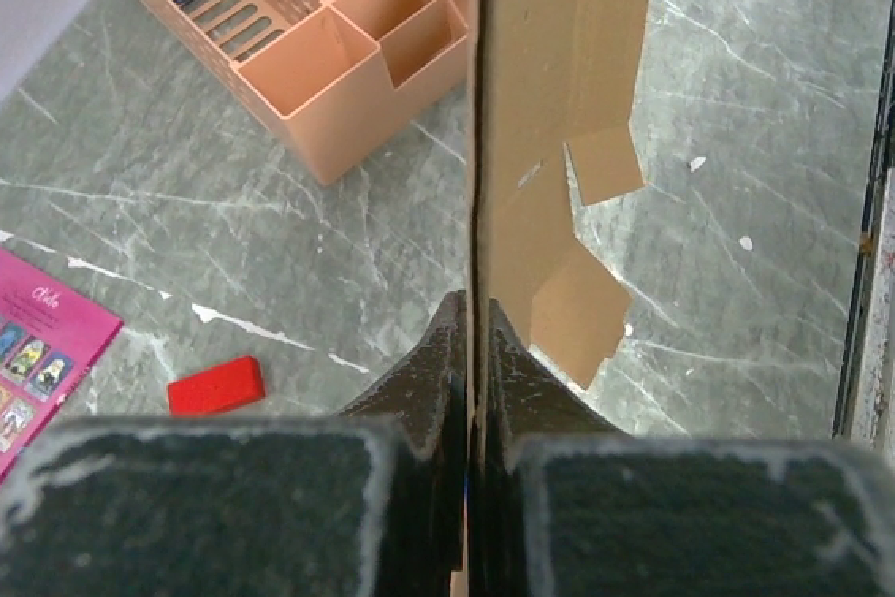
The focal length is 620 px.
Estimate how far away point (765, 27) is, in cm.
51.4
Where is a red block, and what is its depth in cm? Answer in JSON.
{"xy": [232, 385], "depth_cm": 40.4}
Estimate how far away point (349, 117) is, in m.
0.45
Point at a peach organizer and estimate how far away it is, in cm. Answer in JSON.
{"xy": [404, 10], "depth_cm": 50.4}
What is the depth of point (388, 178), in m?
0.48
